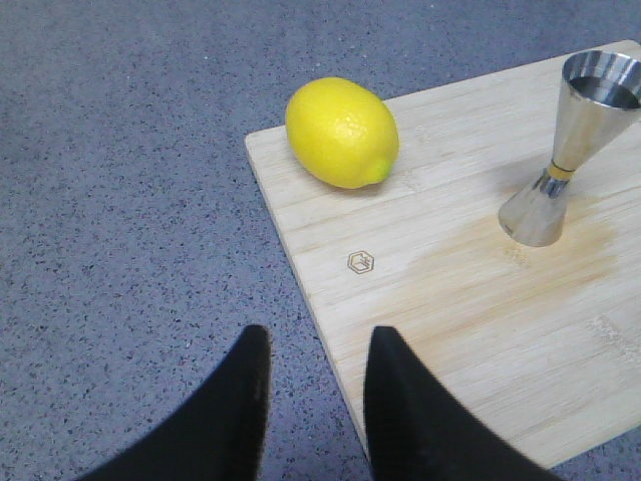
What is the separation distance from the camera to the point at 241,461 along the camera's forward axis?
0.077m

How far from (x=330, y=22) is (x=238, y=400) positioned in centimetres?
48.0

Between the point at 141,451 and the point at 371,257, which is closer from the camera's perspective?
the point at 141,451

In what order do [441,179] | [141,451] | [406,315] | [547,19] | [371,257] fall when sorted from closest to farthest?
[141,451] → [406,315] → [371,257] → [441,179] → [547,19]

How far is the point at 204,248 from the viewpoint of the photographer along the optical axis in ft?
1.105

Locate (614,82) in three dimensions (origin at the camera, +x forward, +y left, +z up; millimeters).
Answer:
(248, -148, 79)

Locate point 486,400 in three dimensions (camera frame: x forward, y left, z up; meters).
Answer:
(0.265, -0.087, -0.083)

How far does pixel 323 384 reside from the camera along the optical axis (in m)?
0.286

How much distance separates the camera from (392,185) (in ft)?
1.142

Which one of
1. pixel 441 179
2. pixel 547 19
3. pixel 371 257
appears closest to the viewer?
pixel 371 257

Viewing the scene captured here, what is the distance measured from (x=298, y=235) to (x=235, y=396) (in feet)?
0.790

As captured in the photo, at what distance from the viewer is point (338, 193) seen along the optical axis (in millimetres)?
342

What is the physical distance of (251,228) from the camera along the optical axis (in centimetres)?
34.7

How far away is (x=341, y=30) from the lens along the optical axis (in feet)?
1.593

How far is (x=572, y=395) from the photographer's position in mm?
267

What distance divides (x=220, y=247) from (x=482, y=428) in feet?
0.912

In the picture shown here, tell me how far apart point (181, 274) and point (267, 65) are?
0.745ft

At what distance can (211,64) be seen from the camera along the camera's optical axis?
451mm

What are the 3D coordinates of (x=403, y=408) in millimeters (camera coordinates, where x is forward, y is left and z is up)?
(82, -14, -27)

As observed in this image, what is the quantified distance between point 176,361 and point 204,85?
0.824 feet

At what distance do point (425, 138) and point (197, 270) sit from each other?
0.196 m

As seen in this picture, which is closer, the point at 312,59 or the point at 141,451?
the point at 141,451

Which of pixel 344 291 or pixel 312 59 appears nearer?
pixel 344 291
